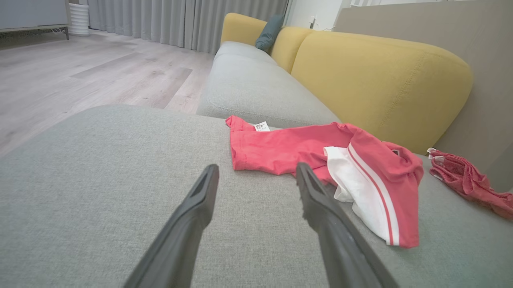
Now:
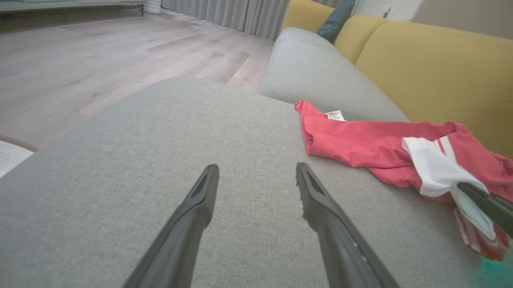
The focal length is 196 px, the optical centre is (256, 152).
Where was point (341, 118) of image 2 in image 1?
[267, 129]
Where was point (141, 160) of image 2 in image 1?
[42, 210]
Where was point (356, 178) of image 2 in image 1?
[281, 185]
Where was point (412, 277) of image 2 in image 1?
hidden
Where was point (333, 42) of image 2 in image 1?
[270, 53]
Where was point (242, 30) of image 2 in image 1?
[182, 46]
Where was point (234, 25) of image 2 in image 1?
[172, 41]
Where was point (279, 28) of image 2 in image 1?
[219, 42]
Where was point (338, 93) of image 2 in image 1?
[272, 102]
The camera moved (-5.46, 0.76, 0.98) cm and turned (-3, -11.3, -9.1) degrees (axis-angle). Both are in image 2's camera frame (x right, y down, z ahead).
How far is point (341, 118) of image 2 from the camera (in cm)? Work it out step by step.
In image 1: (267, 129)
Lens distortion: small
Corrected for the turn = (267, 129) rotated by (3, 11.3, 9.1) degrees = (311, 123)
Shift in x = 311 - 341 = -30 px
Pixels from centre = 311 - 256 = 55 px
Depth = (focal length · move right - pixels from centre · move ahead) / shift = (196 · (-5.46) - 55 · 0.98) / (-30) = (-1070.16 - 53.9) / (-30) = -1124.06 / (-30) = 37.5 cm
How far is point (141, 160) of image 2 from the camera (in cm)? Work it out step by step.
In image 1: (42, 210)
Lens distortion: too large to triangulate
Estimated depth ≈ 22.3 cm
